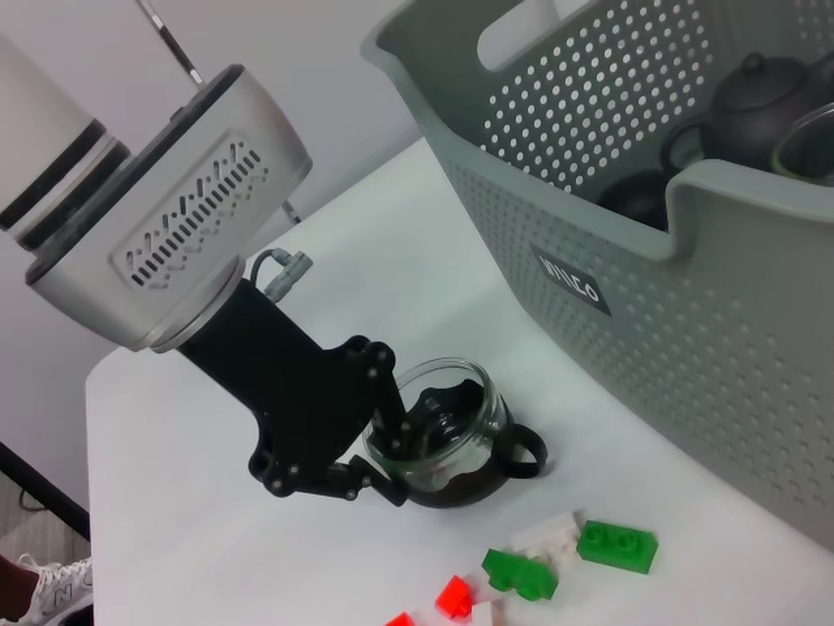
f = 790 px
Query: Which is it in the photo: is the red block at <452, 603> up or down from the dark teapot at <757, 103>?
Result: down
Query: In terms of the image's left and right, which way does the dark teapot go to reach the green block at <606, 544>?
Result: left
Query: To get to the green block at <606, 544>, does the dark teapot need to travel up or down in the frame?
Result: down
Query: To reach the red block at <452, 603>, which way would the green block at <606, 544> need to slide across the image, right or left?
Result: left
Query: Does the width of the green block at <606, 544> exceed 7 mm? Return a boolean.
Result: true
